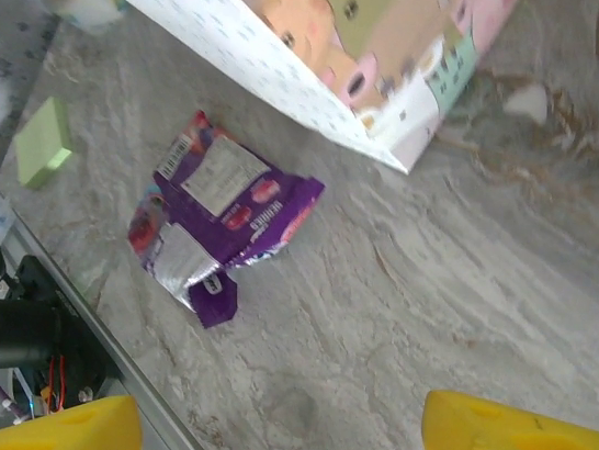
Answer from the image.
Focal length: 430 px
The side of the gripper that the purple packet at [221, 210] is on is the left.
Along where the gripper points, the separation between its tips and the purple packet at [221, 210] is 187 millimetres.
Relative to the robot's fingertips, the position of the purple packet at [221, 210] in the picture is higher.
